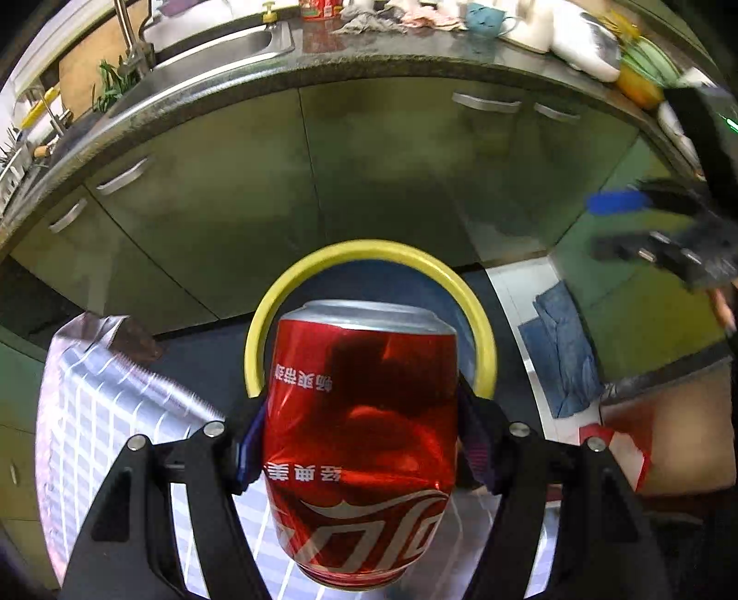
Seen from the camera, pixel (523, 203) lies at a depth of 26 inches.
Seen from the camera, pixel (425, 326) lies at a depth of 3 inches.
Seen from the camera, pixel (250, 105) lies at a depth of 12 inches.
